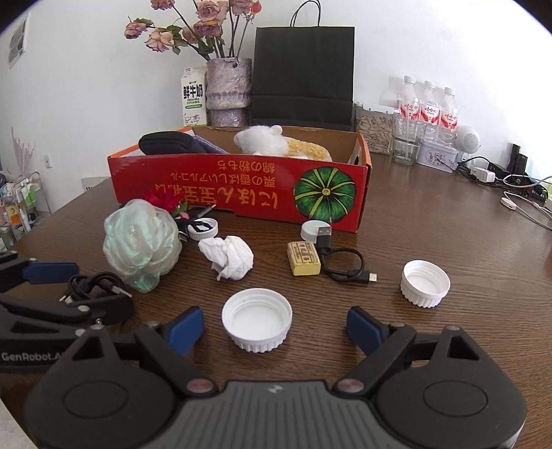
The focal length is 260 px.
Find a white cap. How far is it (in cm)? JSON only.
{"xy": [257, 325], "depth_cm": 14.8}
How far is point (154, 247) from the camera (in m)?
0.163
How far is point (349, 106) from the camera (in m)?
0.526
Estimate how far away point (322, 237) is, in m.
0.221
